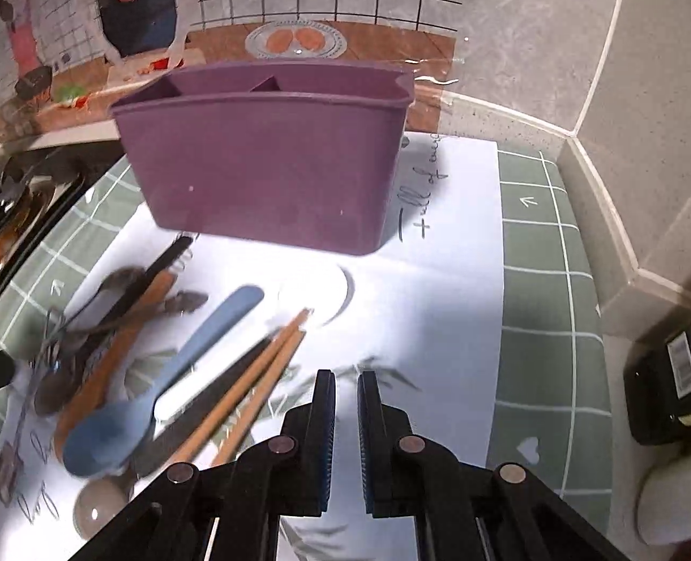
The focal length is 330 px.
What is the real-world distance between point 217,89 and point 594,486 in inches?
14.16

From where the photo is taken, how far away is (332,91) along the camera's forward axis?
0.656 ft

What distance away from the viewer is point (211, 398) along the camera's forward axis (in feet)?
0.515

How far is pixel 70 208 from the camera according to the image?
0.822ft

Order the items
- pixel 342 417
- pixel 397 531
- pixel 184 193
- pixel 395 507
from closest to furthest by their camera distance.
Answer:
1. pixel 395 507
2. pixel 397 531
3. pixel 342 417
4. pixel 184 193

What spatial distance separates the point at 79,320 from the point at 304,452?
21.0cm

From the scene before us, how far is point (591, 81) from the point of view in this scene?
0.705 ft

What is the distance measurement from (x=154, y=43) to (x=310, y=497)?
502 millimetres

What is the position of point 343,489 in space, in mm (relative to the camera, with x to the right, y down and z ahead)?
(-1, 98, 133)

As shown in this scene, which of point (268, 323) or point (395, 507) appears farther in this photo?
point (268, 323)

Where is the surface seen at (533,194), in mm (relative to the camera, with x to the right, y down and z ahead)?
(162, -76, 246)

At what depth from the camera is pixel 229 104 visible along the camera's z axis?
14.4 centimetres

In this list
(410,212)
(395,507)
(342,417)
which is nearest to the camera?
(395,507)

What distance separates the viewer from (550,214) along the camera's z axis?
0.748ft

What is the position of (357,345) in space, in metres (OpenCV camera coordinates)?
(0.007, 0.036, 0.180)

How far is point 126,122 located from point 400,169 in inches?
8.93

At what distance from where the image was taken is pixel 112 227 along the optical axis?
233 millimetres

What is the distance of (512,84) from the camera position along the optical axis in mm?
258

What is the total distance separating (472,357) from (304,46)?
0.337 metres

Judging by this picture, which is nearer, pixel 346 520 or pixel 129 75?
pixel 346 520

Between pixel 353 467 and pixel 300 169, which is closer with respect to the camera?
pixel 353 467

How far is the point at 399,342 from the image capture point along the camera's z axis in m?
0.181

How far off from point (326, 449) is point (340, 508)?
78 millimetres
